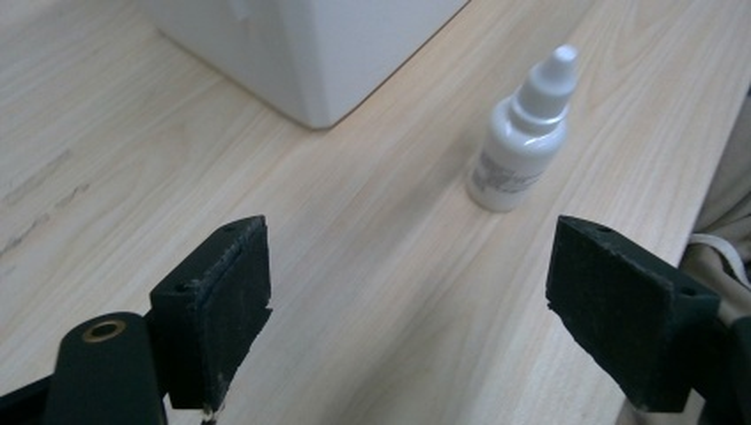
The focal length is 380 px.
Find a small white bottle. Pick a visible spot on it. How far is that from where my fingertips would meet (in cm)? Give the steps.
Where the fingertips would meet: pixel (410, 234), depth ≈ 11.2 cm
Small white bottle: pixel (525, 139), depth ≈ 14.6 cm
Ahead = object depth − fingertip depth = 14.6 − 11.2 = 3.4 cm
Right of the fingertips ≈ 4.7 cm
Down from the fingertips ≈ -3.4 cm
Straight-line distance = √(ahead² + right² + down²) = √(3.4² + 4.7² + (-3.4)²) = 6.7 cm
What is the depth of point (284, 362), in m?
0.164
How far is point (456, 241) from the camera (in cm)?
18.7
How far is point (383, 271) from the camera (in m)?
0.181
